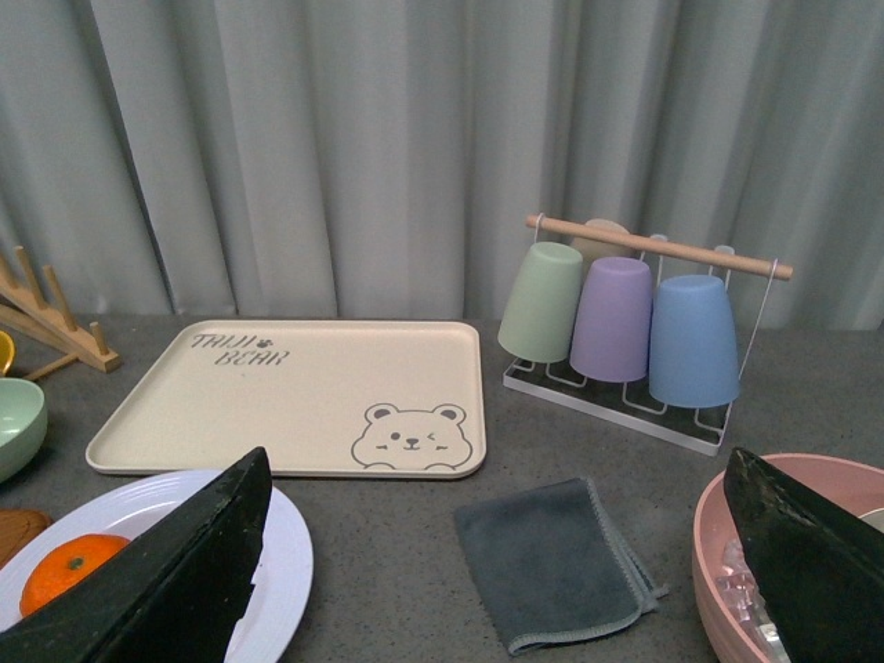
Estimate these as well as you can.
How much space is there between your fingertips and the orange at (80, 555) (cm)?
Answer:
about 37.8 centimetres
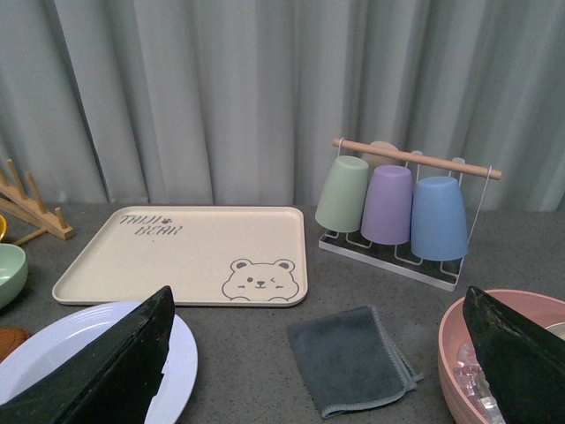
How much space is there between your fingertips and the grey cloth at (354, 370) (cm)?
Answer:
about 35.0 centimetres
